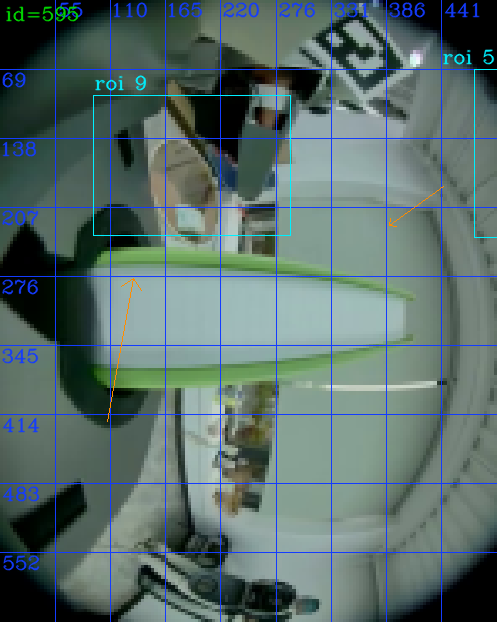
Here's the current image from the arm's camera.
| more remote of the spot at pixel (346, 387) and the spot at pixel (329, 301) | The spot at pixel (346, 387). |
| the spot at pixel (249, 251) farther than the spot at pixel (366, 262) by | 543 millimetres. |
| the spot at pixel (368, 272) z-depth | 1052 millimetres. |
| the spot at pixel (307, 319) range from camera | 77 millimetres. |
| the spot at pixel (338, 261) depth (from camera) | 1138 millimetres. |
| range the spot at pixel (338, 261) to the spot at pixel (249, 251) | 916 millimetres. |
